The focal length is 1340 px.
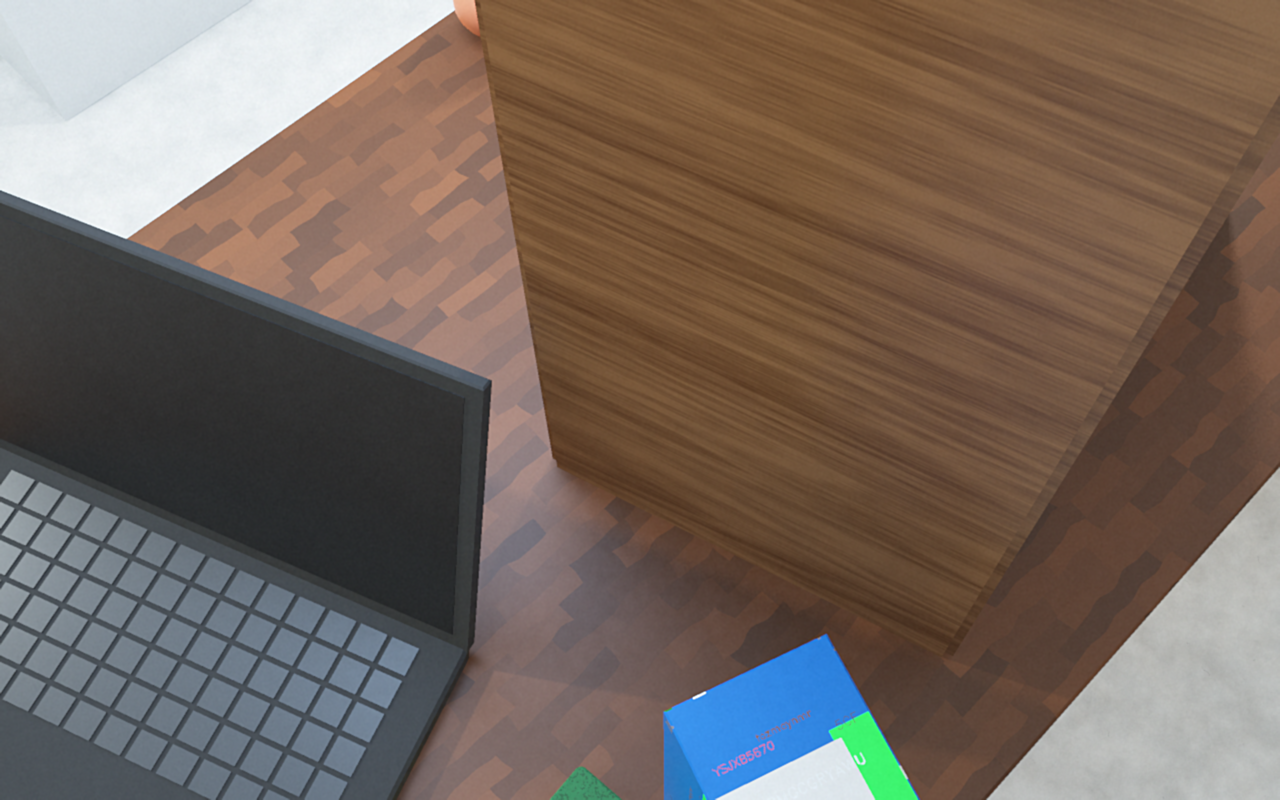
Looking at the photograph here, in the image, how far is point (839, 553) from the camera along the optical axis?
671mm

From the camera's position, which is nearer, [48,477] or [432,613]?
[432,613]

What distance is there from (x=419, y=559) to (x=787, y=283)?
0.273 metres

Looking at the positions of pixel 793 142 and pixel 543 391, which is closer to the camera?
pixel 793 142

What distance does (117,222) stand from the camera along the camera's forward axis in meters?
1.827

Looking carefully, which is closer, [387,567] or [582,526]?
[387,567]

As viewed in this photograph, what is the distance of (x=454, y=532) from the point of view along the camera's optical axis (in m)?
0.649

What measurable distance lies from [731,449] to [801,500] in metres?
0.043

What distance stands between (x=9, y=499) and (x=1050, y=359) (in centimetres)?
58.2

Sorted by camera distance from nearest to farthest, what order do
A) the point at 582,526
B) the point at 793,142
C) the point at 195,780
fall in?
the point at 793,142 → the point at 195,780 → the point at 582,526

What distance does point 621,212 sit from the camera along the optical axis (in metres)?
0.513

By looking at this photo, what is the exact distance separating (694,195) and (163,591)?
41.1cm

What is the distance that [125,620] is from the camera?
2.357 feet

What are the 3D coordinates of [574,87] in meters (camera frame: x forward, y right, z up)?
(0.462, -0.023, 0.108)

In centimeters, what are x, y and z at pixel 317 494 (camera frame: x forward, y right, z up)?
(67.4, -16.2, -4.8)

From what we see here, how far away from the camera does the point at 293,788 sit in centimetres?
67.5

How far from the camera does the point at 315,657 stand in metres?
0.707

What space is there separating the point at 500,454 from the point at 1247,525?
115.0 cm

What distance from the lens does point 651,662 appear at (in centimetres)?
71.6

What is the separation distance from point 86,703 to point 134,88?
57.21 inches

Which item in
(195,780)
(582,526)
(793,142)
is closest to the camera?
(793,142)

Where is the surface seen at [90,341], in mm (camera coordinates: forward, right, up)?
(671, -275, 29)

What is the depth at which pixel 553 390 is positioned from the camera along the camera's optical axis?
684mm
